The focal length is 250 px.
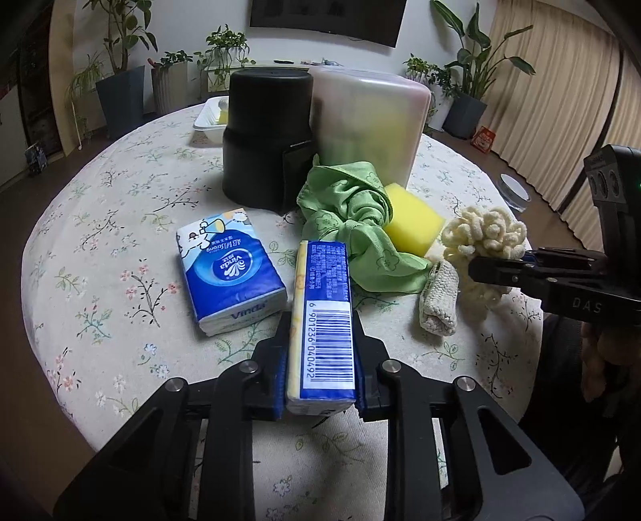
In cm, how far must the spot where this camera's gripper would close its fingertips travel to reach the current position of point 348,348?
4.9

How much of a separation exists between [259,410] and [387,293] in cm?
12.8

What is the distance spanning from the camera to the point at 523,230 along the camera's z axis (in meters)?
0.133

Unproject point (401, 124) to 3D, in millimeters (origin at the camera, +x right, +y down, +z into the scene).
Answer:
(72, -115, 186)

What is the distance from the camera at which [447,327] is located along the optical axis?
5.68 inches

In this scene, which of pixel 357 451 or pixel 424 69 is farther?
pixel 424 69

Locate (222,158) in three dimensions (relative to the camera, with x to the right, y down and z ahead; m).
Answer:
(-0.116, -0.118, 0.265)

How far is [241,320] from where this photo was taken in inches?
5.22

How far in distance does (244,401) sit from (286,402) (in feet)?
0.062

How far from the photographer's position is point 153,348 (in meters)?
0.117

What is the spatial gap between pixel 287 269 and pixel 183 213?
0.367 feet

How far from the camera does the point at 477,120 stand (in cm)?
205.6

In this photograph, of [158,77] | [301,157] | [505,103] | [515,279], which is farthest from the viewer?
[505,103]

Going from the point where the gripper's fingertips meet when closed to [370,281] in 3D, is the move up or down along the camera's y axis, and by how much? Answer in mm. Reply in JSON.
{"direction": "up", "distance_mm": 19}

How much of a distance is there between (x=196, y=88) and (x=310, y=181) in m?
2.041

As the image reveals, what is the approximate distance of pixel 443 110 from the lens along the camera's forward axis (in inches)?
78.46

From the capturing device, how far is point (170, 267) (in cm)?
15.7

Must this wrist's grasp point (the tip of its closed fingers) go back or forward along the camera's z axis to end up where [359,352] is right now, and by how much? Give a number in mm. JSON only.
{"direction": "back", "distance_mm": 46}

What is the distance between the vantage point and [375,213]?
147 millimetres

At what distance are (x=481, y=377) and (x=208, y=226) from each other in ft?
0.705

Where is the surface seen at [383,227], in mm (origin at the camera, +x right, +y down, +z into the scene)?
(42, -19, 157)

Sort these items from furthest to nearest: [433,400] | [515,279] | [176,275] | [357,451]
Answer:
[176,275]
[515,279]
[357,451]
[433,400]

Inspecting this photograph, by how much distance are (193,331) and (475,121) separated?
307.9cm

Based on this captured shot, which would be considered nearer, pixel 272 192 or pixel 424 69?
pixel 272 192

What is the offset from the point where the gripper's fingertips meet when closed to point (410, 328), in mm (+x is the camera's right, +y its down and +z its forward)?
(62, 14, 24)

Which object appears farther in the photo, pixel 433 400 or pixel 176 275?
pixel 176 275

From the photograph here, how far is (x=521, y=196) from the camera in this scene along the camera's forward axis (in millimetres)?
838
